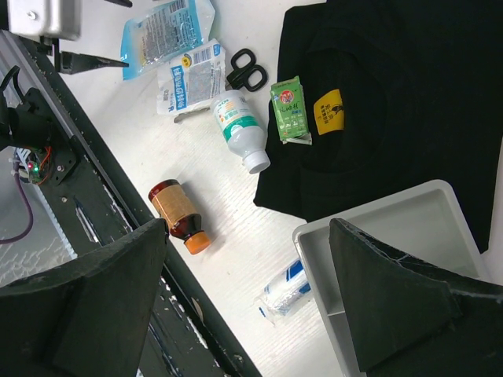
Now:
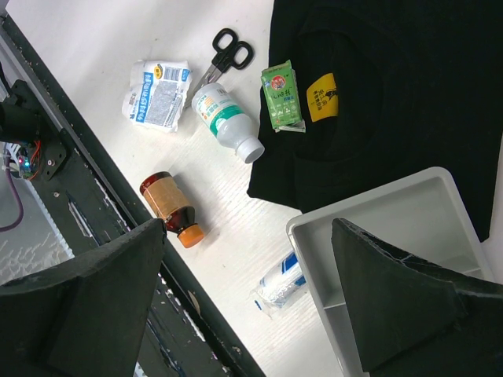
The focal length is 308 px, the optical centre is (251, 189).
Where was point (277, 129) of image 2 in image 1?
[284, 141]
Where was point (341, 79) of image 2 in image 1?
[347, 95]
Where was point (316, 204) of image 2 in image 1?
[321, 214]
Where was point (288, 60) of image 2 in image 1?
[297, 76]
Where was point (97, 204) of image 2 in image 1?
[104, 210]
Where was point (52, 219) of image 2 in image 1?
[58, 224]
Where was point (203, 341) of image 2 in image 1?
[205, 348]
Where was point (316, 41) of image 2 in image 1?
[323, 58]
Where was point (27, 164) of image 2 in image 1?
[36, 169]
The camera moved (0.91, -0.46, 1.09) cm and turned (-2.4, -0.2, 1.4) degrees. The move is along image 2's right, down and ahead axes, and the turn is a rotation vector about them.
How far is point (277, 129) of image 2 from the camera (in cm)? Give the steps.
Match in image 1: (284, 141)
Lens distortion: small
Without the rotation = (284, 141) rotated by (2.4, 0.2, -1.4) degrees = (284, 127)
Parallax in x = 284 - 277 = 7 px, too small to triangulate
Depth by eye ≈ 33.7 cm
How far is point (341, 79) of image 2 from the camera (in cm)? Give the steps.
Match in image 1: (347, 95)
Lens distortion: small
Without the rotation = (347, 95) rotated by (2.4, 0.2, -1.4) degrees = (347, 78)
Parallax in x = 347 - 341 = 6 px, too small to triangulate
Depth by eye ≈ 29.9 cm
